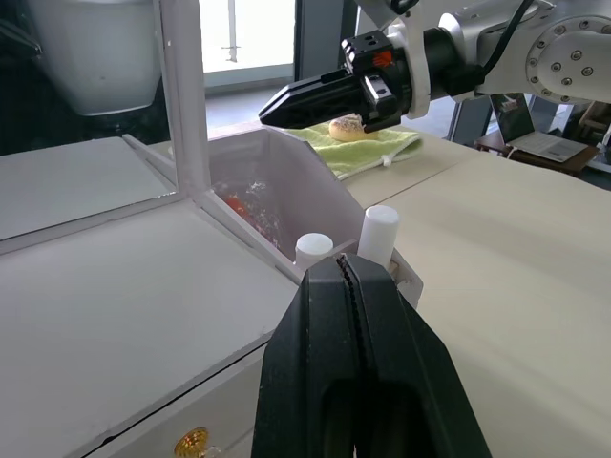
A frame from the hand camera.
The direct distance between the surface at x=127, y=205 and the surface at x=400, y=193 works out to 39.9 cm.
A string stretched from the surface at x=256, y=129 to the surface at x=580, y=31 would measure 24.6 cm.
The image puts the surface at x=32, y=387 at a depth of 13.4 cm.
